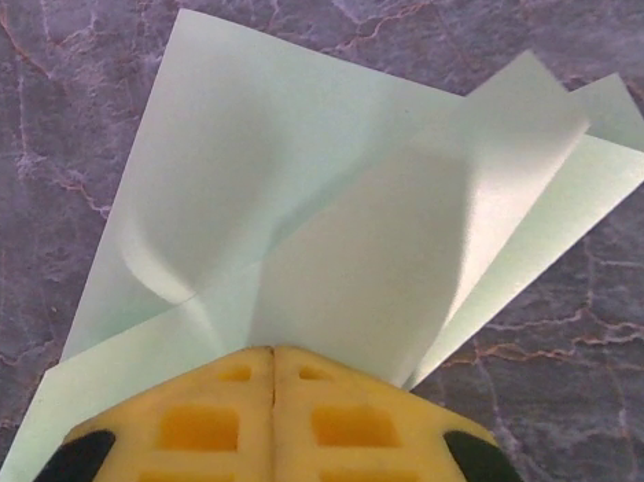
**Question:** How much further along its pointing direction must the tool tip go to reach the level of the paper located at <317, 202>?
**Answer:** 1.1 centimetres

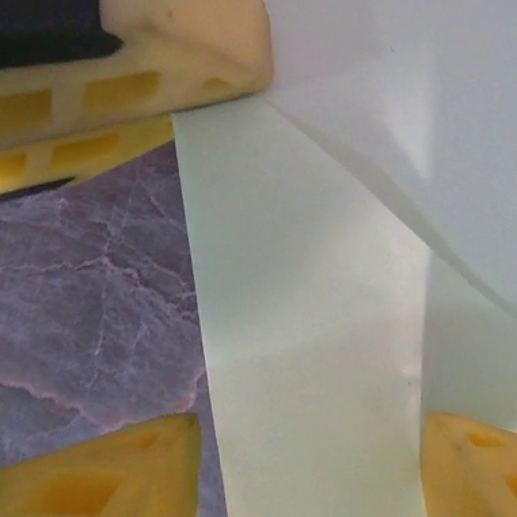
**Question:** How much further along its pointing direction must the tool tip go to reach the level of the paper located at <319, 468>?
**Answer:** 0.6 centimetres

